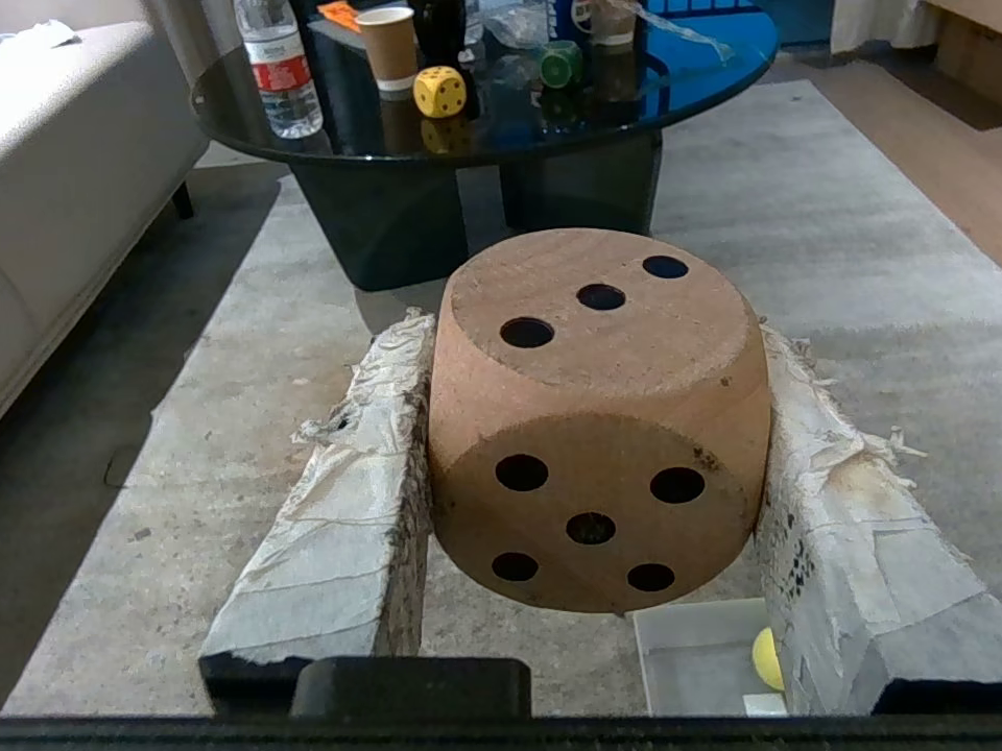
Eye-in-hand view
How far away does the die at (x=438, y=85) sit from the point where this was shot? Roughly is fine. The camera is 84 cm from the die at (x=438, y=85).
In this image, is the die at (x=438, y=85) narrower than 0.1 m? yes
